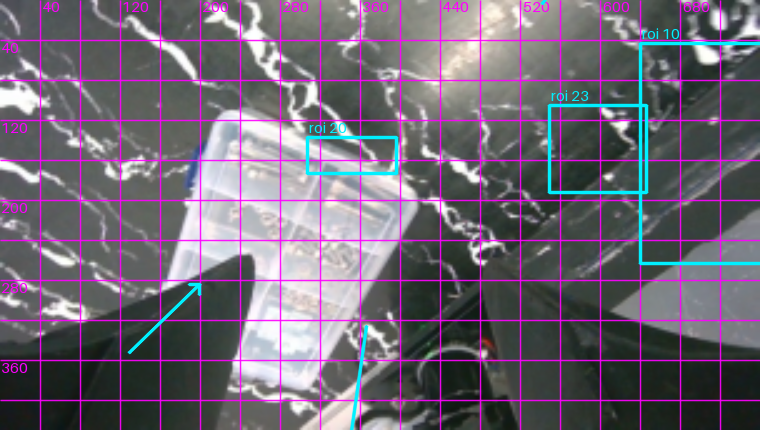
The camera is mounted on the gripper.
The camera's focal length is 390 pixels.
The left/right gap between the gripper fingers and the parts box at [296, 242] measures 5.1 centimeters to the left.
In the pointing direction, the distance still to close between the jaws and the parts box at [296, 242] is 7.7 centimeters.
